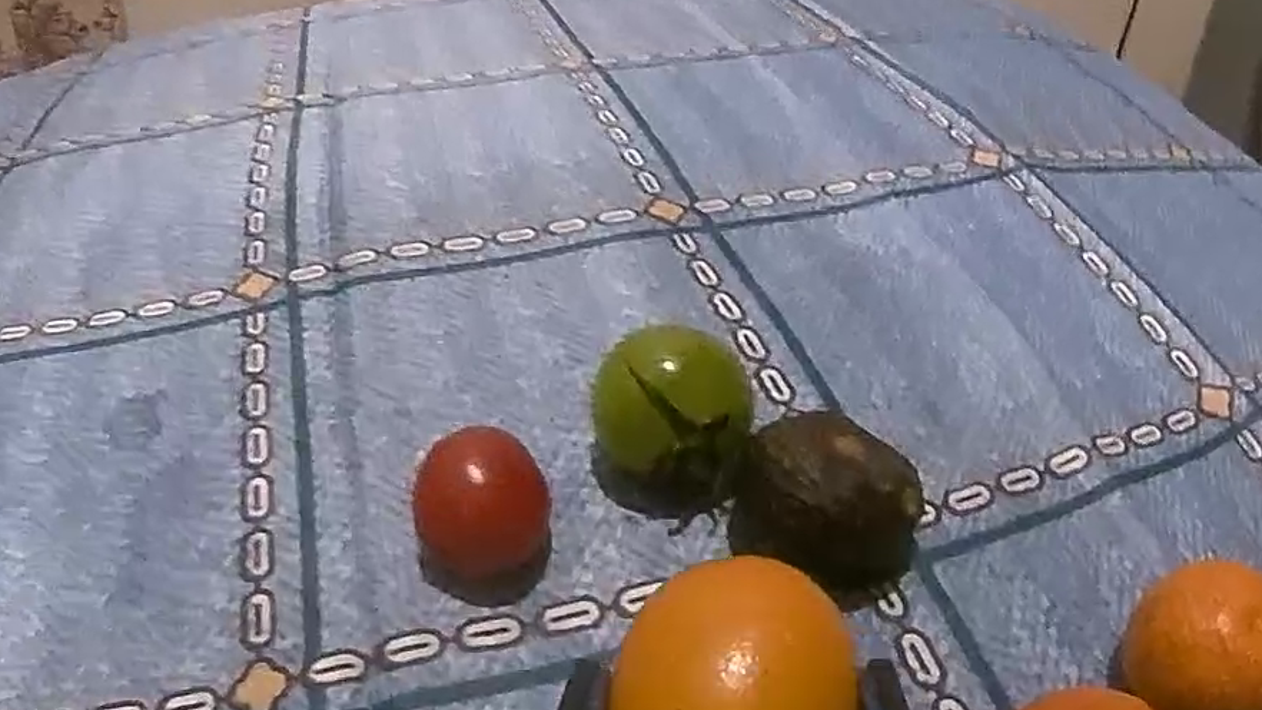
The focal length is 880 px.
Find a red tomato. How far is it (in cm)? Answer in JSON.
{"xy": [481, 504], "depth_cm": 15.9}
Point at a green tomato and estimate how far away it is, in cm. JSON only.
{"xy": [670, 397], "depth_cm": 17.5}
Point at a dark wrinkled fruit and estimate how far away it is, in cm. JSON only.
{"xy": [836, 498], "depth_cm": 16.6}
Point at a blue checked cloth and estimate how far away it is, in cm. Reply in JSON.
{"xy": [451, 172], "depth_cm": 27.3}
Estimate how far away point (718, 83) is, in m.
0.342
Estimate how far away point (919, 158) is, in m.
0.308
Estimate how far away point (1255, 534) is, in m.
0.201
